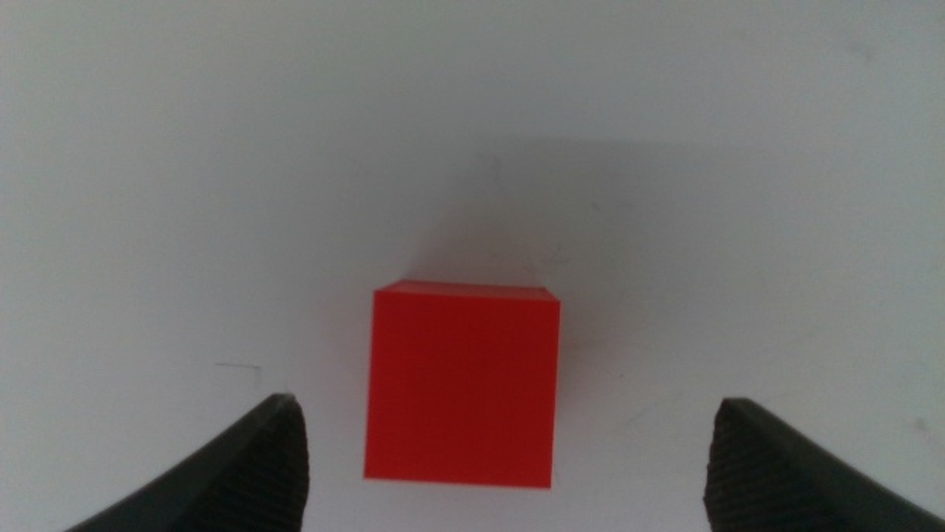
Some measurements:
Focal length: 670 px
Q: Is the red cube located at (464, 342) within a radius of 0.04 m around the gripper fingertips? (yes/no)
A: no
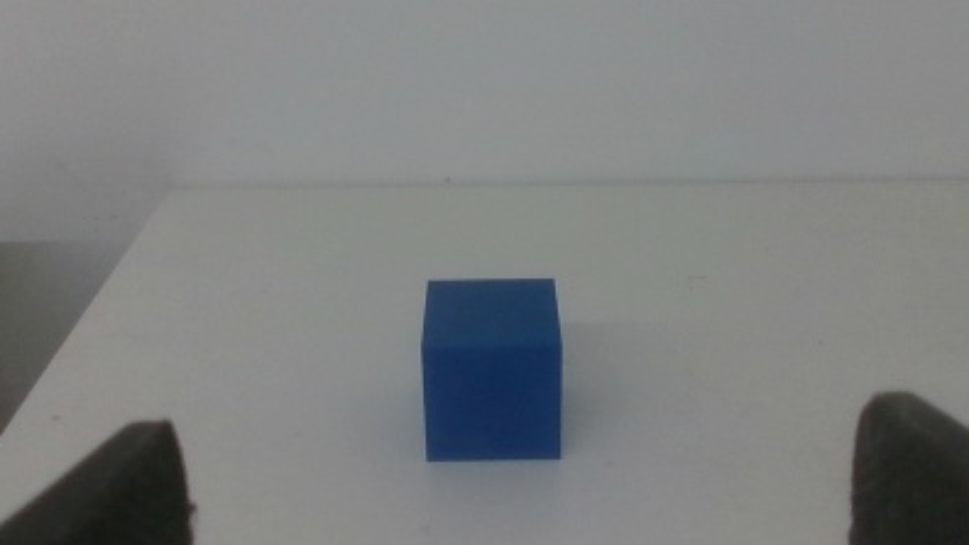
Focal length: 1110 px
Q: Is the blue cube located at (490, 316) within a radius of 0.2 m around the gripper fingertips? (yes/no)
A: no
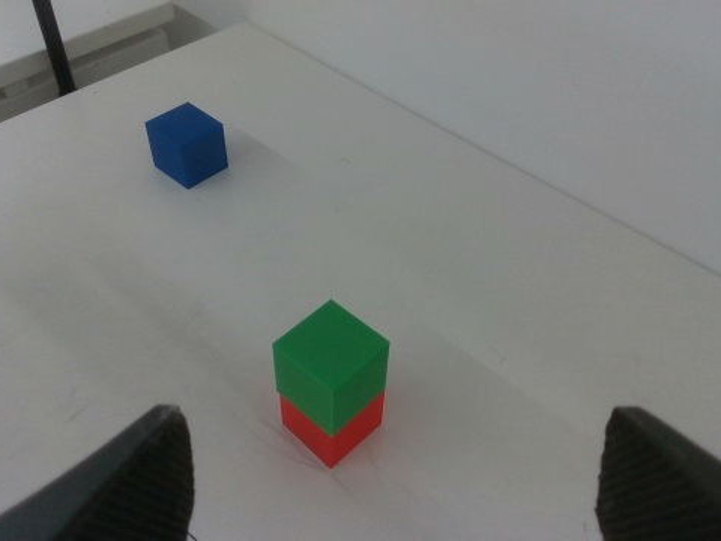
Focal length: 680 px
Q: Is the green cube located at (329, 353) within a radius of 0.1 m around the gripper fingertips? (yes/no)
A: no
